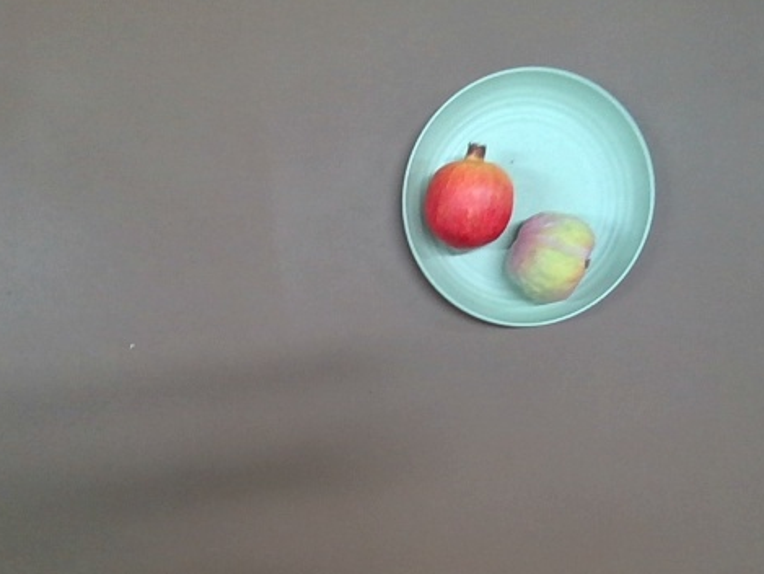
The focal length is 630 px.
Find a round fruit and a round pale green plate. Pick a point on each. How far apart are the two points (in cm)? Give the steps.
Round fruit: at (468, 209), depth ≈ 52.1 cm
Round pale green plate: at (572, 152), depth ≈ 57.2 cm
Difference in the image plane ≈ 12.2 cm
Depth difference = 57.2 − 52.1 = 5.1 cm
Distance = √(difference in the image plane² + depth difference²) = √(12.2² + 5.1²) = 13.2 cm
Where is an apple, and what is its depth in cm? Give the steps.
Pixel: (548, 258)
Opposite edges: (529, 296), (570, 215)
Apparent size = √((570 − 529)² + (296 − 215)²) = 91 px
True size ≈ 7.6 cm
Distance from the camera = focal length × true size / apparent size = 630 × 7.6 / 91 = 52.6 cm
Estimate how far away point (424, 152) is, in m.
0.565
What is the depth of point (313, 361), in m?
0.614
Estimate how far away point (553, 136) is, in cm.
57.0
